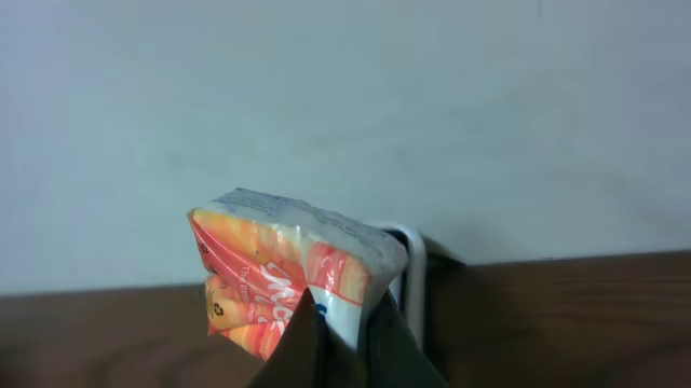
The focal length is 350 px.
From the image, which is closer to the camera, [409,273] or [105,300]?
[409,273]

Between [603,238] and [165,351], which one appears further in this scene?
[165,351]

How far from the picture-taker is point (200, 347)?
0.322 metres

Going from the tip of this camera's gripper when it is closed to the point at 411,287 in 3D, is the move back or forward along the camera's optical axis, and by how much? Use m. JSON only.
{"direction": "forward", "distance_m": 0.106}

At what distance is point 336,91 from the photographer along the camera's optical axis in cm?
22.2

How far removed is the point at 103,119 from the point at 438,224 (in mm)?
273

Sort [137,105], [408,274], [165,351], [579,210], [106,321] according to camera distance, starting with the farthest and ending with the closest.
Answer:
[106,321] → [165,351] → [137,105] → [579,210] → [408,274]

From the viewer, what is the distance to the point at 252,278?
9.9cm

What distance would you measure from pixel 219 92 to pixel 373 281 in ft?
0.678

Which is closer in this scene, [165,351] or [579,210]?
[579,210]

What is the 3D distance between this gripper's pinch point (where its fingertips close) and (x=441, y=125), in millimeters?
160

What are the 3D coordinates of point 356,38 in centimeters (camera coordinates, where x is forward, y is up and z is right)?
(20.3, 9.0, 0.8)

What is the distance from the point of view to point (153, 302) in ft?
1.302

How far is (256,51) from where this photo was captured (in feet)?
0.719

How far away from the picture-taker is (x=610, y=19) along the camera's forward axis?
0.569 ft

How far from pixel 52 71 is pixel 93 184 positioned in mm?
101

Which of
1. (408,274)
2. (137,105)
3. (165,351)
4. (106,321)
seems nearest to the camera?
(408,274)

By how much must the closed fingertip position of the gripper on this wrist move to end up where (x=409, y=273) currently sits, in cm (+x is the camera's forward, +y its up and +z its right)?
(11.0, -1.2, 4.0)

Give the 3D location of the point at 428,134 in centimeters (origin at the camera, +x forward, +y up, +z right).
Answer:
(22.5, 3.8, 5.5)

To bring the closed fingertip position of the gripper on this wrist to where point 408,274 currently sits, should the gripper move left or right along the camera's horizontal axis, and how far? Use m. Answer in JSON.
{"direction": "right", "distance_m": 0.039}

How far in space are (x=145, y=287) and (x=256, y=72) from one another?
1.002 ft

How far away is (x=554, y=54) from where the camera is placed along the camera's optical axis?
0.186 metres

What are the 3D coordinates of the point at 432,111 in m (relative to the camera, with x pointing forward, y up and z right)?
(0.217, 0.050, 0.056)

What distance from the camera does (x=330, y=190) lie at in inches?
10.39

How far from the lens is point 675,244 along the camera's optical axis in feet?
0.755

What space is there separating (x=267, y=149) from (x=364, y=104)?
8.0cm

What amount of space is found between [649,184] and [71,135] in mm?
423
